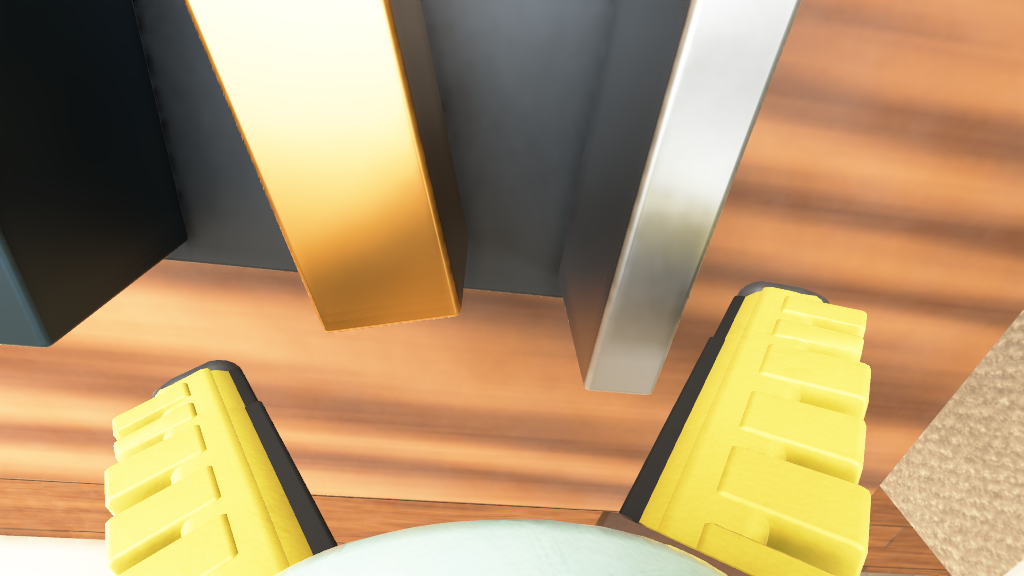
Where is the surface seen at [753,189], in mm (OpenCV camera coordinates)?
(96, -39, 188)

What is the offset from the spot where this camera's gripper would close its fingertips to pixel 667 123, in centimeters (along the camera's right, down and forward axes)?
(3.5, -5.3, -2.3)

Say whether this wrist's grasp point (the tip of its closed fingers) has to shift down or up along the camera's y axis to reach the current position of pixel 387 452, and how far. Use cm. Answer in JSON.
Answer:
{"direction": "down", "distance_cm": 6.9}

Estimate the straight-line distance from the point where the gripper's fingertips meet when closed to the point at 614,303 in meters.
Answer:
0.034

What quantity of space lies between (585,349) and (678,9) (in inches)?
3.24

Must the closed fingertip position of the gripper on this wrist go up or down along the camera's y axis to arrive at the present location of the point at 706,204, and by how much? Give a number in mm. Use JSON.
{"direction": "up", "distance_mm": 39}

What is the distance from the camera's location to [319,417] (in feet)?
0.800

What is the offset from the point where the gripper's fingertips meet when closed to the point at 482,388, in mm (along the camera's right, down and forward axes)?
(-10, 29, 121)

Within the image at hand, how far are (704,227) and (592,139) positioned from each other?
0.185ft

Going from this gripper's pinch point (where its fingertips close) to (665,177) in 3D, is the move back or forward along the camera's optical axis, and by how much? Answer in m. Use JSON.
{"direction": "back", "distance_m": 0.017}

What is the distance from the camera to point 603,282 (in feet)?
0.396

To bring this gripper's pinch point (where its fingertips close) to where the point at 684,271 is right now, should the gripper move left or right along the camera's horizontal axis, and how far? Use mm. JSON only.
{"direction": "right", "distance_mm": 45}

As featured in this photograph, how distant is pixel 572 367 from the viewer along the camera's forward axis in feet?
0.761

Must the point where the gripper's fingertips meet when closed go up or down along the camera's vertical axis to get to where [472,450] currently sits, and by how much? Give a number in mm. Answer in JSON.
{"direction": "down", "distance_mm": 68}

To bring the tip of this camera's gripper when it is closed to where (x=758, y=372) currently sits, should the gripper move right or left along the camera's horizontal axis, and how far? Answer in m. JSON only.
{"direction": "right", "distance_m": 0.046}

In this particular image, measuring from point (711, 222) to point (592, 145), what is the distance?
5.5 centimetres

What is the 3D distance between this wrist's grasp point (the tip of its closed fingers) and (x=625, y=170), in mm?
58

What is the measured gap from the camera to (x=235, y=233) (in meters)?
0.171

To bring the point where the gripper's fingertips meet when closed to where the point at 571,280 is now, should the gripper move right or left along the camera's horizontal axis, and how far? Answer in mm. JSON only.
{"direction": "right", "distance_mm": 25}

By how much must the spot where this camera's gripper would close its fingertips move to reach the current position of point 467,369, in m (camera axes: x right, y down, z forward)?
(-0.017, 0.019, 0.114)
